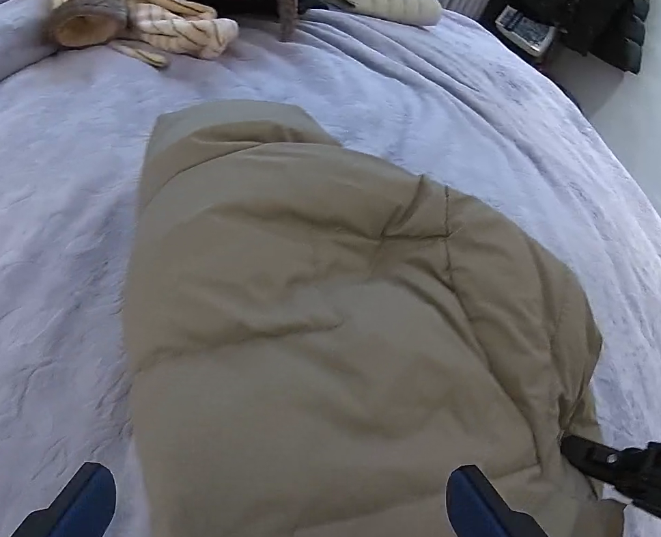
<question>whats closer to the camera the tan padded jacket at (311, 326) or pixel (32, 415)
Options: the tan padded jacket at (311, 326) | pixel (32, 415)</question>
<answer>the tan padded jacket at (311, 326)</answer>
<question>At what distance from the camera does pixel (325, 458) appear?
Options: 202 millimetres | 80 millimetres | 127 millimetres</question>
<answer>127 millimetres</answer>
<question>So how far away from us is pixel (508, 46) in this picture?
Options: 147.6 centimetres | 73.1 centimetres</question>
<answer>147.6 centimetres</answer>
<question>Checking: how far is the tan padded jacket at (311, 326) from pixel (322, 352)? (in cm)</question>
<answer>1.1 centimetres.</answer>
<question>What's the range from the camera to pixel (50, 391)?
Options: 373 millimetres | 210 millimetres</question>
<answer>210 millimetres</answer>
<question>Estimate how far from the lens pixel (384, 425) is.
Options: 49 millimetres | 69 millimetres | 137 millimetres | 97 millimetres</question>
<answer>137 millimetres</answer>
